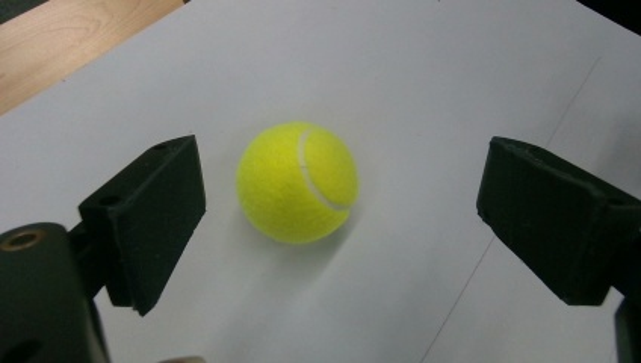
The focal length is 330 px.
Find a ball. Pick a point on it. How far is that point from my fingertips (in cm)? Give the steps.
Where the fingertips would meet: at (335, 167), depth ≈ 10.8 cm
Ball: at (298, 182), depth ≈ 15.1 cm
Forward = object depth - fingertip depth = 15.1 - 10.8 = 4.3 cm
Right of the fingertips ≈ -1.5 cm
Down from the fingertips ≈ 0.5 cm
Straight-line distance = √(forward² + right² + down²) = √(4.3² + (-1.5)² + 0.5²) = 4.6 cm
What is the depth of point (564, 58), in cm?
30.3
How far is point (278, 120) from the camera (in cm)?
23.6
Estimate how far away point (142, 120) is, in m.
0.222
